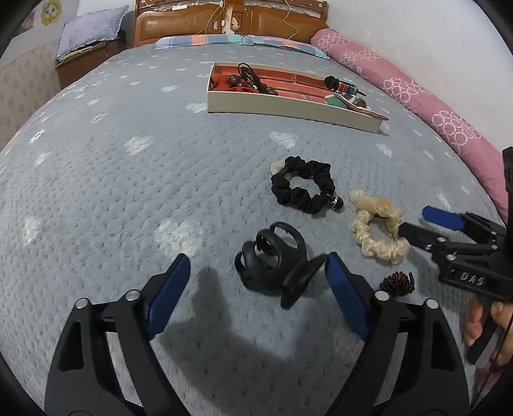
What distance is there between the black scrunchie seen at (298, 197) and the grey bedspread seen at (121, 176) (m)?
About 0.178 m.
To grasp the black scrunchie, what opening width is needed (m)?
About 0.060 m.
